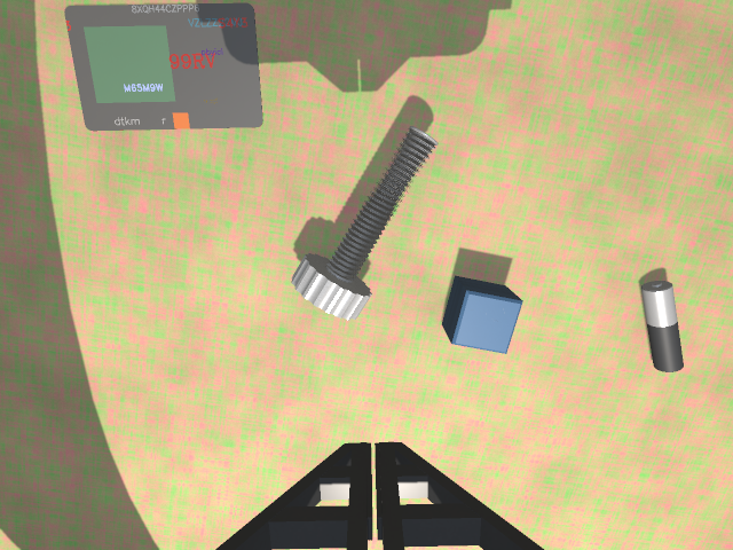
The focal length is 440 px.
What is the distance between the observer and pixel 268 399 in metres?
0.257

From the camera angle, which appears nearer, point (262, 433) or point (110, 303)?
point (110, 303)

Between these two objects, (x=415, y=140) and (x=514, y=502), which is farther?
(x=514, y=502)

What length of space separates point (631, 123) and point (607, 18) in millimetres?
50

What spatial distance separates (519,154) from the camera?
0.734 feet

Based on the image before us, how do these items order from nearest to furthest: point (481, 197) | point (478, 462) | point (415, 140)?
point (415, 140)
point (481, 197)
point (478, 462)

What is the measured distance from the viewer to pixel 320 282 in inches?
7.96

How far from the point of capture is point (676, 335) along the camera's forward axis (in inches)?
9.36

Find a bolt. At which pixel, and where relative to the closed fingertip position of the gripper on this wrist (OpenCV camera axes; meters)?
[339, 275], offset (-0.014, -0.040, 0.110)

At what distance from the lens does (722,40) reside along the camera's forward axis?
212 millimetres

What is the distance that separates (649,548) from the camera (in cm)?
29.5

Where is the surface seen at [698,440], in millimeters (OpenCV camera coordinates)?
(205, 102, 273)

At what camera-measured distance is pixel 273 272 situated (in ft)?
0.778

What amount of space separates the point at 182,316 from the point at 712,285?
0.294 m

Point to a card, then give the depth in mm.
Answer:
[166, 65], 208 mm

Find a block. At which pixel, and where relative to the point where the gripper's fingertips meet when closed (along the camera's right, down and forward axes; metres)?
(481,314), offset (0.055, -0.021, 0.115)

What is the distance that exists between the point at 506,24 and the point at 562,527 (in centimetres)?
30.0

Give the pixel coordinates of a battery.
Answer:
[662, 325]

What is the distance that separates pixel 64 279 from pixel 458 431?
0.779 feet

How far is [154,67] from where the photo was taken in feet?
0.682

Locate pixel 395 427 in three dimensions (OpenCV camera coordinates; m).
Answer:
(0.018, 0.092, 0.265)
